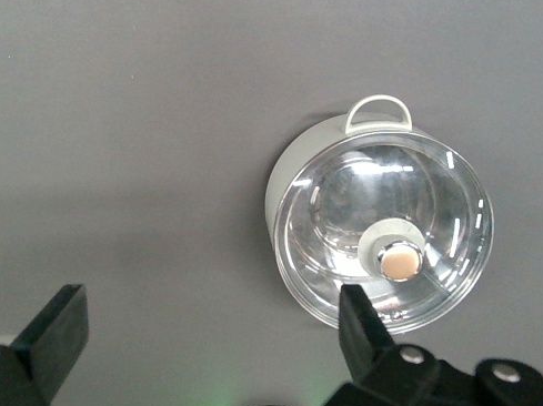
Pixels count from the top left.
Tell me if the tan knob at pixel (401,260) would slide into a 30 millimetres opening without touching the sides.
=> No
